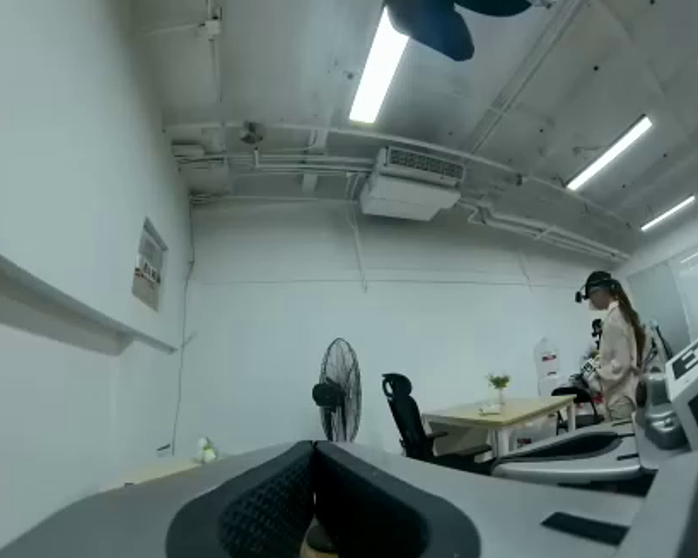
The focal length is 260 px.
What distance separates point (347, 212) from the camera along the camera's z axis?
3.201m

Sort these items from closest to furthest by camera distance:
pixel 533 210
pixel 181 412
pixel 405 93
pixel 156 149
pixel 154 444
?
pixel 154 444 < pixel 156 149 < pixel 181 412 < pixel 405 93 < pixel 533 210

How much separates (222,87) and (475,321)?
359.8cm

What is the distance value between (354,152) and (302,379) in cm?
241.6

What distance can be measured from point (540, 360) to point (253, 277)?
152.73 inches

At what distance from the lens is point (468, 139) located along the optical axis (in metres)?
2.911

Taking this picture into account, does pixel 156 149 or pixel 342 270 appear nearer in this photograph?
pixel 156 149

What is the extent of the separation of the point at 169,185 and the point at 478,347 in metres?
3.724

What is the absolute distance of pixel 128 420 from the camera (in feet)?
3.640

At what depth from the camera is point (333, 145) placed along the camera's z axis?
8.715 ft

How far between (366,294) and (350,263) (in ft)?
1.289

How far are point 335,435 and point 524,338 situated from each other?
306.2 cm

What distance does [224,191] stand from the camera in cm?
260.2

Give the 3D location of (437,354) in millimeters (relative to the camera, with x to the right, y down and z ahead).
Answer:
(1019, 825, 2794)

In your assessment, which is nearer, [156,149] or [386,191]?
[156,149]

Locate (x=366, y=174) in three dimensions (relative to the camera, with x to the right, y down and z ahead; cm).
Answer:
(20.4, -115.8, 282.9)

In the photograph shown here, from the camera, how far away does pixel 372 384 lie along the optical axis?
2451 mm

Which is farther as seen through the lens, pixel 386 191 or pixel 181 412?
pixel 386 191

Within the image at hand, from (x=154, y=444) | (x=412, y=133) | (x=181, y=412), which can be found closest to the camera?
(x=154, y=444)

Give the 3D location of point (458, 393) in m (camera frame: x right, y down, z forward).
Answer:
(1.274, 1.257, 2.677)

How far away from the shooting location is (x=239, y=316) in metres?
2.342

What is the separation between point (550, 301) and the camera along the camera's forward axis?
3775mm

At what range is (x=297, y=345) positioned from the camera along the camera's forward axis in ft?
7.861
